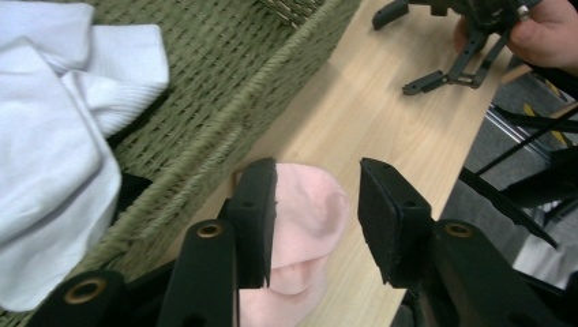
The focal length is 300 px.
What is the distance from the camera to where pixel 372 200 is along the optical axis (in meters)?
0.089

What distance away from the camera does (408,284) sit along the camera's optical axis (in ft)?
0.256

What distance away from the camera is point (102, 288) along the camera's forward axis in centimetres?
5.6

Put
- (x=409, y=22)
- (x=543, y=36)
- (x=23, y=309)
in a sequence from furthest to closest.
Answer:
(x=409, y=22) > (x=543, y=36) > (x=23, y=309)

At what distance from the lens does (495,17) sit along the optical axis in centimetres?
27.0

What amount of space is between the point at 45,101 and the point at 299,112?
0.618 feet

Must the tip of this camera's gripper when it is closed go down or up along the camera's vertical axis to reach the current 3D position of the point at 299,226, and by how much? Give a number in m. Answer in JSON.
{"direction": "down", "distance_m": 0.038}

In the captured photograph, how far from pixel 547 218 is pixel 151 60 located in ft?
4.977

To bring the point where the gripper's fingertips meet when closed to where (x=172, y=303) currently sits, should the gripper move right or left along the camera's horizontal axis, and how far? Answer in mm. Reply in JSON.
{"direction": "left", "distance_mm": 29}

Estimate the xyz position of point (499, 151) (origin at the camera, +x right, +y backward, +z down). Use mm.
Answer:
(900, -1257, -51)

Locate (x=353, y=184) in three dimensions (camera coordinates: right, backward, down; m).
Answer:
(0.060, -0.275, 0.019)

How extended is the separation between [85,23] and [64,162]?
0.116 meters

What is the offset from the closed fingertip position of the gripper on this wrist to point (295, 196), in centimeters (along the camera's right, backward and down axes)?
(-0.5, -11.6, 1.8)

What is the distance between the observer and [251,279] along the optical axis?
78 mm

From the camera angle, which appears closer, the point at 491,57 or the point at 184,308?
the point at 184,308

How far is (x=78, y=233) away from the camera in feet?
0.595

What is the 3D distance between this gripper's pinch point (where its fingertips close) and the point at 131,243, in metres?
0.077

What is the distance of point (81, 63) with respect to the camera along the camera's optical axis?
0.210 m

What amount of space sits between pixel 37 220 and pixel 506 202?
0.633 meters

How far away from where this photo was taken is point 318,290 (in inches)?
8.94

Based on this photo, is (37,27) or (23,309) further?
(37,27)

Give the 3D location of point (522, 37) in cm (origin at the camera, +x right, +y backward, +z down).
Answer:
(20.8, -26.2, -11.3)

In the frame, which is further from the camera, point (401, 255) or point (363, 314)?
point (363, 314)

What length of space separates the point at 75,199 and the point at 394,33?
34.6cm

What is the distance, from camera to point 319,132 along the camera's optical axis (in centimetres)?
27.9

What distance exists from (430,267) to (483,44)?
0.993 ft

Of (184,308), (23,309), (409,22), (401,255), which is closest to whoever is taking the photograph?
(184,308)
